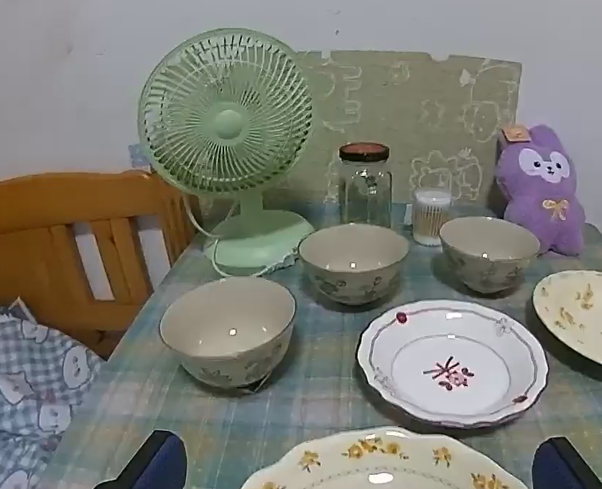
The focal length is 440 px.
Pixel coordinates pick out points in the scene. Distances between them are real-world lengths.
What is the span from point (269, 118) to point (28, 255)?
0.713m

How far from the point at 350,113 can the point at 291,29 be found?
0.173 m

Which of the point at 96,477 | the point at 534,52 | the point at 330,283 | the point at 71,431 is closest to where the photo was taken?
the point at 96,477

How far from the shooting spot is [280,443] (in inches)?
13.23

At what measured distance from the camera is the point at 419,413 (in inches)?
12.20

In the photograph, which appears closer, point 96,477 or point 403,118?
point 96,477

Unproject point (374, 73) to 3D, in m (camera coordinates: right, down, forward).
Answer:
(0.112, -0.282, 0.677)

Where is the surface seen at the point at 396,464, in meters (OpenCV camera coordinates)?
(0.066, 0.158, 0.283)

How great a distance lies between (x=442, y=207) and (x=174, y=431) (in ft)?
1.528

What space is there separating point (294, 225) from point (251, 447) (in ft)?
1.334

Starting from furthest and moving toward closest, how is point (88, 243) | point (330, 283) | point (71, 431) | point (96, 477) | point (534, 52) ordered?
point (88, 243) → point (534, 52) → point (330, 283) → point (71, 431) → point (96, 477)

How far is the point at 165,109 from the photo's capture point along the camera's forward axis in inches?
19.40

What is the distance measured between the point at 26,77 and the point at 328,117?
623 millimetres

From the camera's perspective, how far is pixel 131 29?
682mm

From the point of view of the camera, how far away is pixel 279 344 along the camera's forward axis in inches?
14.15

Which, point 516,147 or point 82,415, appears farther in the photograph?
point 516,147

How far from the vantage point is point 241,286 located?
0.440m

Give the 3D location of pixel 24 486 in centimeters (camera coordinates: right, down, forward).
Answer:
(-40.8, 31.6, 46.7)

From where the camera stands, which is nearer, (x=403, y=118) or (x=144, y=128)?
(x=144, y=128)

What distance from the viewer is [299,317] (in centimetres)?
50.0

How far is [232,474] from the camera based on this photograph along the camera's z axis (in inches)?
12.24

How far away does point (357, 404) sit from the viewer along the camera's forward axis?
36.9 cm

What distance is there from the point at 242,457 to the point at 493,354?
10.27 inches
